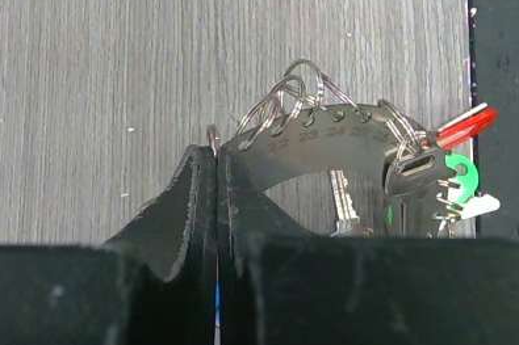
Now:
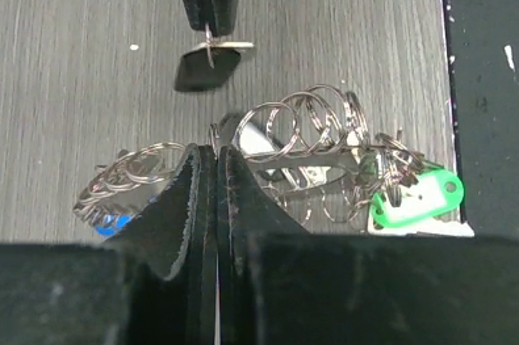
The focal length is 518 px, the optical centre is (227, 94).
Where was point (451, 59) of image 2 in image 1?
[472, 11]
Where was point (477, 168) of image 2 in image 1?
[495, 135]
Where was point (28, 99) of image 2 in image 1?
out of view
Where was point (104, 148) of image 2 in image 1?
[75, 106]
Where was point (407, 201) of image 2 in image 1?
moved
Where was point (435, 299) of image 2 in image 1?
on the gripper
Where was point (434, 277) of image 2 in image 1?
on the gripper
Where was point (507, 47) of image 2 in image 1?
out of view
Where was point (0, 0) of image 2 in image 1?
out of view
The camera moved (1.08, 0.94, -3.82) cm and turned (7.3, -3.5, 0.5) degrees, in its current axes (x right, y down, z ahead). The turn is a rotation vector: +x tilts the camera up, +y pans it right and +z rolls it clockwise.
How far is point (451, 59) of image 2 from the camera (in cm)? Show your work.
Match in image 1: (472, 11)
Lens distortion: small
Corrected for the turn = (472, 11) rotated by (-7.3, 3.5, -0.5) degrees = (508, 74)
Disparity in x = 508 − 451 = 57 px
Pixels from centre = 508 − 227 = 281 px
Depth = (focal length × move right − pixels from centre × move ahead) / disparity = (518 × 1.08 − 281 × (-3.82)) / 57 = (559.44 − (-1073.42)) / 57 = 1632.86 / 57 = 28.6 cm
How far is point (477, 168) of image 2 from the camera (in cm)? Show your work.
Match in image 1: (495, 135)
Lens distortion: small
Corrected for the turn = (495, 135) rotated by (-7.3, 3.5, -0.5) degrees = (543, 202)
Disparity in x = 543 − 477 = 66 px
Pixels from centre = 543 − 227 = 316 px
Depth = (focal length × move right − pixels from centre × move ahead) / disparity = (518 × 1.08 − 316 × (-3.82)) / 66 = (559.44 − (-1207.12)) / 66 = 1766.56 / 66 = 26.8 cm
